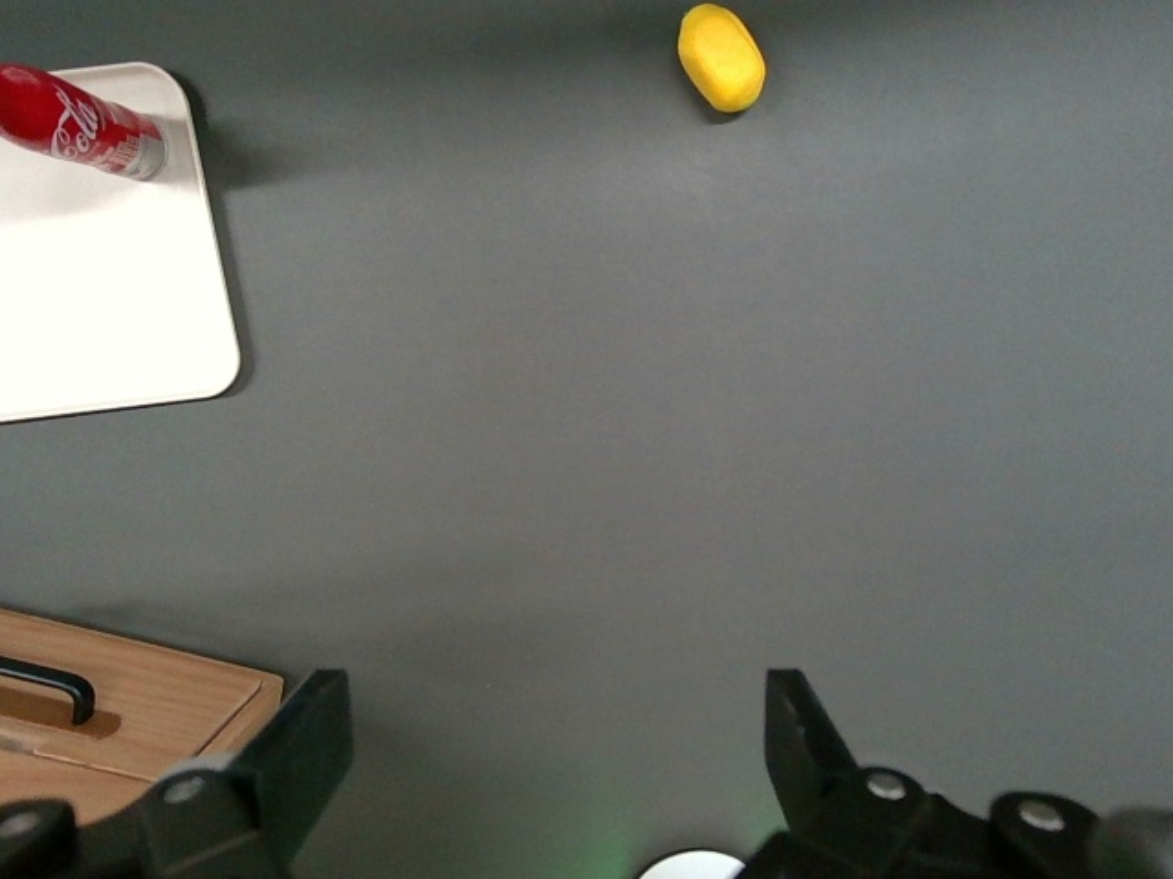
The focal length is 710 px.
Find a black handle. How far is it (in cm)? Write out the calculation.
Location: (66, 682)
Edges: (16, 659), (94, 711)
Span in the image = √((94 - 16)² + (711 - 659)²) = 94 px
Physical span ≈ 7.2 cm
Distance = focal length · physical span / span in the image = 710 · 7.2 / 94 = 54.4 cm
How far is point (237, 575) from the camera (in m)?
0.644
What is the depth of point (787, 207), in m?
0.603
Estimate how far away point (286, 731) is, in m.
0.117
